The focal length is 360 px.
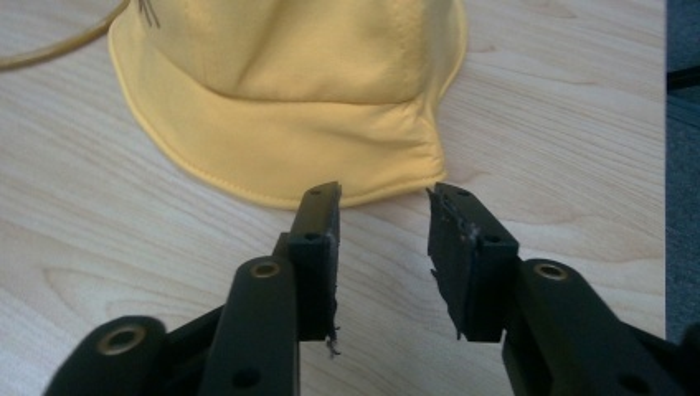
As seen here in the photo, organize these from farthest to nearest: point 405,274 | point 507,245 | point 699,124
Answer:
point 699,124 > point 405,274 > point 507,245

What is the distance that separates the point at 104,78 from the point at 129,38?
26 mm

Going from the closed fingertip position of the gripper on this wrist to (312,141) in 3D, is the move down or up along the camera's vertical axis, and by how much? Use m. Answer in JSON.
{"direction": "up", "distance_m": 0.030}

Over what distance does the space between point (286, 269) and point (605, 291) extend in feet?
0.517

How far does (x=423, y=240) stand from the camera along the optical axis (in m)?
0.164

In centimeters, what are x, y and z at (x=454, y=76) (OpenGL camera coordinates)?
(6.3, 7.3, -21.5)

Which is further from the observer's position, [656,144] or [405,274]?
[656,144]

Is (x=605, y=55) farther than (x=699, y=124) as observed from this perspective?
No

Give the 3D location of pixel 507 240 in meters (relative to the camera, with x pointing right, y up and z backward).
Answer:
(0.033, -0.009, -0.075)

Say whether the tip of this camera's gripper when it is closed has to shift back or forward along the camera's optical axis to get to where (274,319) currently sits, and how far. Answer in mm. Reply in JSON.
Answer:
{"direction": "back", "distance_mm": 54}

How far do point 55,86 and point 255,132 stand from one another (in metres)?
0.124

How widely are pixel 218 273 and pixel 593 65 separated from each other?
0.256 meters

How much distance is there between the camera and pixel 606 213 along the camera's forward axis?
0.179 metres

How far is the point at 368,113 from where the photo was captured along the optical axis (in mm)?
142

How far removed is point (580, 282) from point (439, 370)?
9.0 cm

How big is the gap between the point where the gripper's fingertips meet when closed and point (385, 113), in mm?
50

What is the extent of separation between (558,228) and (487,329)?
12.0 cm

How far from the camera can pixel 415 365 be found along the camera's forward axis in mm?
140

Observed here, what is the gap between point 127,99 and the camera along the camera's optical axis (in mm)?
183

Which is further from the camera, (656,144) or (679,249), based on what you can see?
(679,249)

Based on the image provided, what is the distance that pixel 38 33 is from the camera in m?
0.203

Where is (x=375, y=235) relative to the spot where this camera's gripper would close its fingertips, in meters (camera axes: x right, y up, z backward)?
(0.003, -0.011, -0.051)

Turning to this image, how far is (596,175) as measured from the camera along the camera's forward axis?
0.190 m

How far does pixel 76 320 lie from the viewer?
0.449ft

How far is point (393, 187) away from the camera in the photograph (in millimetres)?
157

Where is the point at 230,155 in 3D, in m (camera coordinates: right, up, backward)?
(-0.053, 0.019, -0.160)

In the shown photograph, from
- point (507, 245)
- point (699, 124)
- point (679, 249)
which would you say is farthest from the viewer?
point (699, 124)
